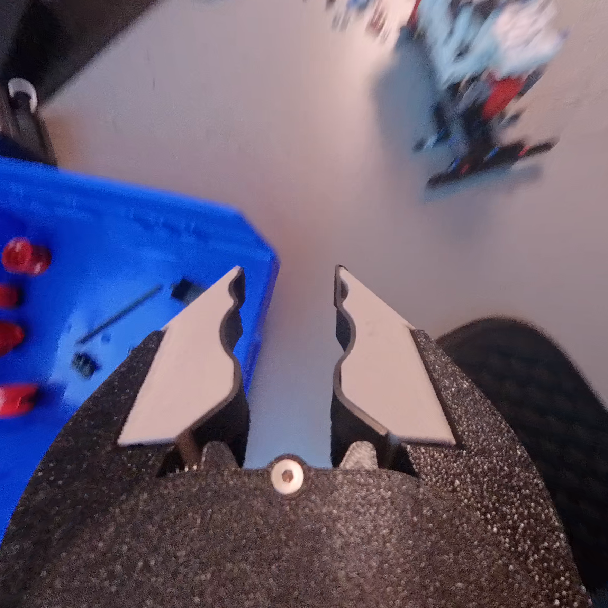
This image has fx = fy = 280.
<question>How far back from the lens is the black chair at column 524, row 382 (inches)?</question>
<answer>8.3 in.</answer>
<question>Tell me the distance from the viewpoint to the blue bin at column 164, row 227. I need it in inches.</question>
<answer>8.2 in.</answer>
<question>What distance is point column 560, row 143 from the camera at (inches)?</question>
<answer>9.8 in.</answer>
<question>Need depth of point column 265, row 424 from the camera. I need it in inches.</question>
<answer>9.4 in.</answer>
